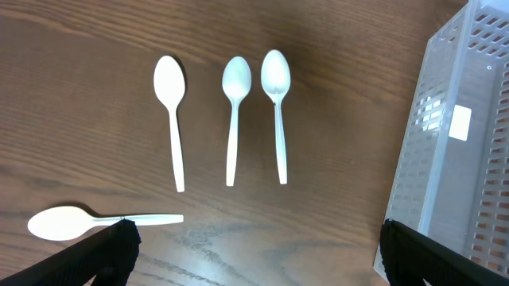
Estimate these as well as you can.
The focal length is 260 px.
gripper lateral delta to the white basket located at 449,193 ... right 0.245 m
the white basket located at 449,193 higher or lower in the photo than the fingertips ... higher
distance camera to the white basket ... 0.323 m
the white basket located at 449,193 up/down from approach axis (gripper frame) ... down 0.127 m
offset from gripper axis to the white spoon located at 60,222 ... left 0.229 m, down 0.143 m
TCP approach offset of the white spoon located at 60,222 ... 0.156 m
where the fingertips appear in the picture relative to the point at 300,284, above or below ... above
